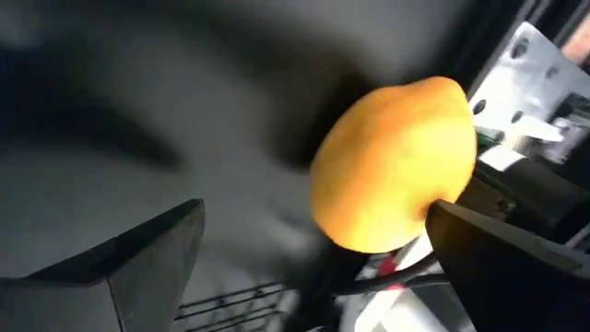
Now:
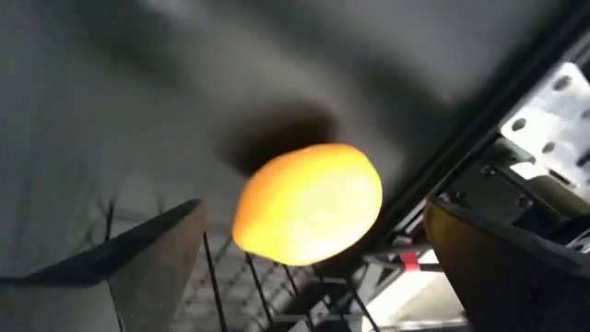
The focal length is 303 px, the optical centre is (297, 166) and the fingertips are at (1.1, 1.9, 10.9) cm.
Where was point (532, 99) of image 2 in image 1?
[490, 73]
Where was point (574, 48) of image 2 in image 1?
[525, 6]
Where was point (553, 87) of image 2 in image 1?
[511, 55]
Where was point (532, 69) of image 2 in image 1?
[480, 38]
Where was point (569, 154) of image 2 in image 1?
[540, 111]
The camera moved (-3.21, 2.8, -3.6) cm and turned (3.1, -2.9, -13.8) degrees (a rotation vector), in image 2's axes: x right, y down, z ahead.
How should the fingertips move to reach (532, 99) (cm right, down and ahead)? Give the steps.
In image 1: (490, 73)
Lens distortion: small
Without the rotation = (490, 73) rotated by (-3.1, 2.9, 13.8) degrees = (525, 139)
Parallax in y = 139 - 99 = 40 px
Pixels from centre = 139 - 166 = -27 px
Depth = (focal length · move down - pixels from centre · move ahead) / parallax = (303 · 2.8 - (-27) · (-3.6)) / 40 = (848.4 - 97.2) / 40 = 751.2 / 40 = 18.8 cm
Right of the camera ≈ 14.8 cm
Down from the camera ≈ -4.2 cm
Offset = (right, down, depth) - fingertips = (14.8, -4.2, 18.8) - (1.1, 1.9, 10.9) = (13.7, -6.1, 7.9) cm
Between the fingers? no
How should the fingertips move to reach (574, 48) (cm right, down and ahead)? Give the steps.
In image 1: (525, 6)
Lens distortion: small
Without the rotation = (525, 6) rotated by (-3.1, 2.9, 13.8) degrees = (575, 81)
Parallax in y = 81 - 48 = 33 px
Pixels from centre = 81 - 166 = -85 px
Depth = (focal length · move down - pixels from centre · move ahead) / parallax = (303 · 2.8 - (-85) · (-3.6)) / 33 = (848.4 - 306) / 33 = 542.4 / 33 = 16.4 cm
Right of the camera ≈ 15.2 cm
Down from the camera ≈ -6.5 cm
Offset = (right, down, depth) - fingertips = (15.2, -6.5, 16.4) - (1.1, 1.9, 10.9) = (14.1, -8.4, 5.5) cm
Between the fingers? no
